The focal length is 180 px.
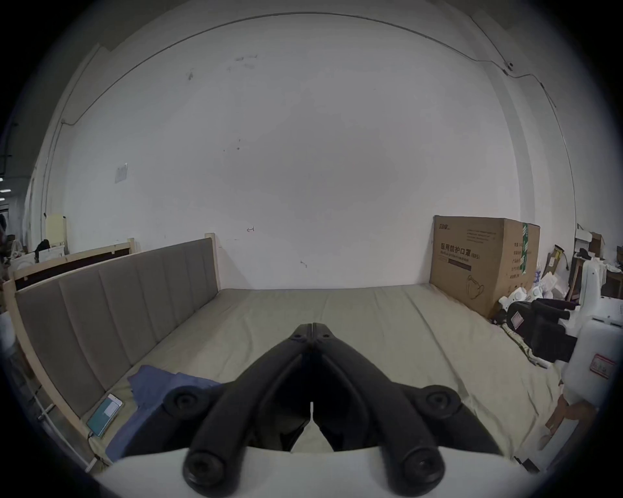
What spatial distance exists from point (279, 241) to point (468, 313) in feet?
3.802

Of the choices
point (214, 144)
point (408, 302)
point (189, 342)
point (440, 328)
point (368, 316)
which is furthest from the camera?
point (214, 144)

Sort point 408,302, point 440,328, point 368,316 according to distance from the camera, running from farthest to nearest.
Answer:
point 408,302 → point 368,316 → point 440,328

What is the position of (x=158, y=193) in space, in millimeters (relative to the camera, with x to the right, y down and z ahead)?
(-1179, -435, 1054)

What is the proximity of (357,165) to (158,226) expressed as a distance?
150.8cm

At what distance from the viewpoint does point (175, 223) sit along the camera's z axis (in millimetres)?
1096

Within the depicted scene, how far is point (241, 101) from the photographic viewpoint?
96.3 centimetres

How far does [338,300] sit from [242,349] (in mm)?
580

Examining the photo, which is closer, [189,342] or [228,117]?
[189,342]

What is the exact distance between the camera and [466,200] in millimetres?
1072

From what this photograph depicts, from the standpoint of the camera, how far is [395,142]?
1.017m

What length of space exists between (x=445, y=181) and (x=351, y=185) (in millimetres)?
736

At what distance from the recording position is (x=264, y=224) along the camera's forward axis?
1.113 m

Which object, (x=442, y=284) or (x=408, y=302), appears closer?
(x=408, y=302)

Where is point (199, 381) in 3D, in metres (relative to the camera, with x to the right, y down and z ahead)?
(-0.322, 0.376, 0.376)

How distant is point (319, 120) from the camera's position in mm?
1002

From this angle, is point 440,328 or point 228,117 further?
point 228,117

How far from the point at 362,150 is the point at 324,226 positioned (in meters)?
0.547

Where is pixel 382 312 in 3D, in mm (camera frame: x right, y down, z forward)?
(341, 300, 819)

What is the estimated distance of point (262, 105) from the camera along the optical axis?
974 millimetres

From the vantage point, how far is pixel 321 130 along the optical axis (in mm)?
1015

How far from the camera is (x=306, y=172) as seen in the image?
41.85 inches

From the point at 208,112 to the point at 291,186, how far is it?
899 millimetres
